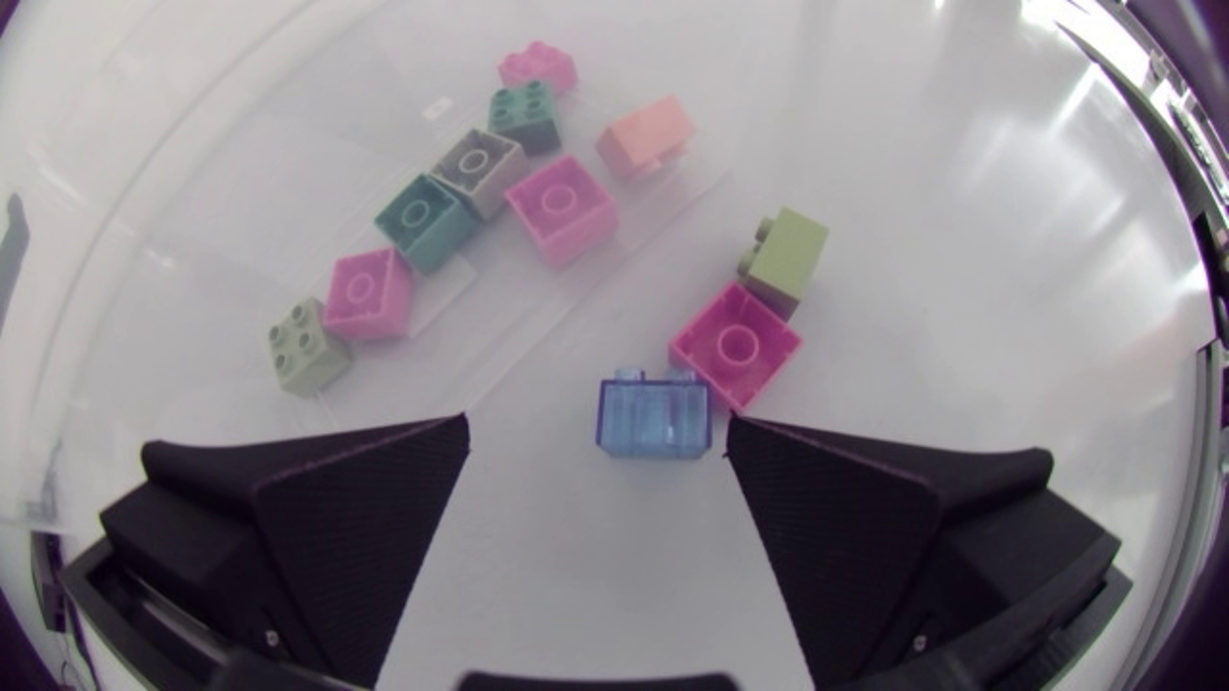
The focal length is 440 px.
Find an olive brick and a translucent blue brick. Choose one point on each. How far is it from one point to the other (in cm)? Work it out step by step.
Olive brick: at (786, 252), depth ≈ 12.9 cm
Translucent blue brick: at (653, 417), depth ≈ 11.7 cm
Difference in the image plane ≈ 6.6 cm
Depth difference = 12.9 − 11.7 = 1.2 cm
Total distance = √(difference in the image plane² + depth difference²) = √(6.6² + 1.2²) = 6.7 cm
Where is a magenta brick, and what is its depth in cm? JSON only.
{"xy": [734, 346], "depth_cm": 13.3}
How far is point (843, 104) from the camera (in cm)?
19.2
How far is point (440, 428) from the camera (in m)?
0.092
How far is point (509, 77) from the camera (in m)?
0.205
